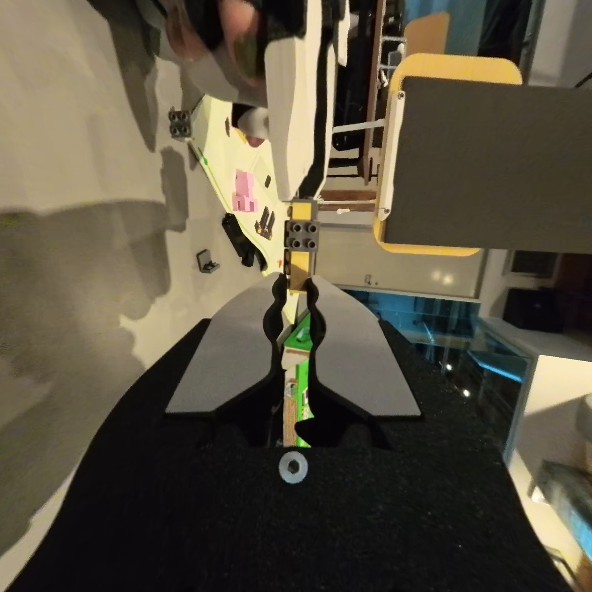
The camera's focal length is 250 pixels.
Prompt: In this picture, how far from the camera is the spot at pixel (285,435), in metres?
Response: 0.43 metres

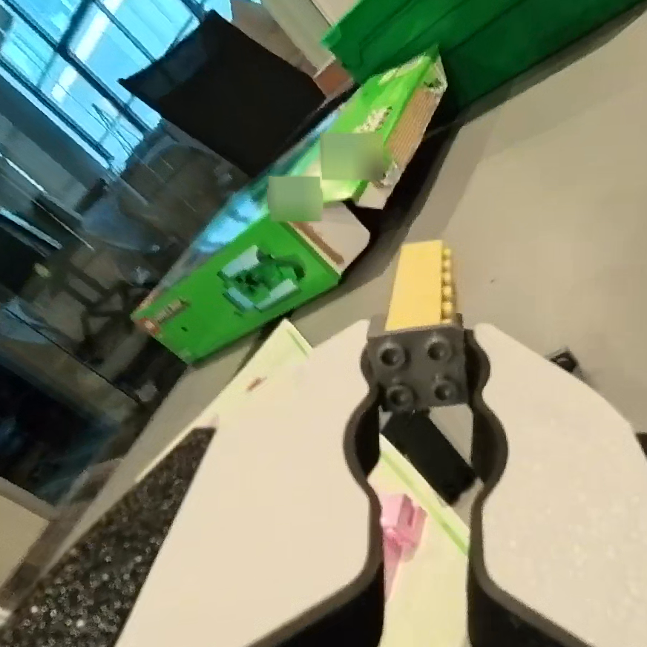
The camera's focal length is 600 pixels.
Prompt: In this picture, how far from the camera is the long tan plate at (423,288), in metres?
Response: 0.12 metres

